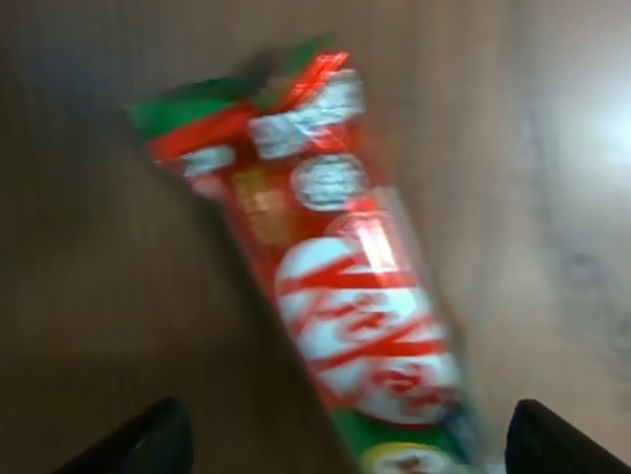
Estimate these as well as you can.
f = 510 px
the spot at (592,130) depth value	9.9 cm
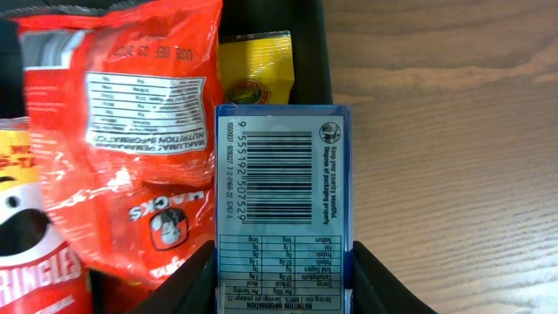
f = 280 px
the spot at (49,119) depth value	10.9 cm
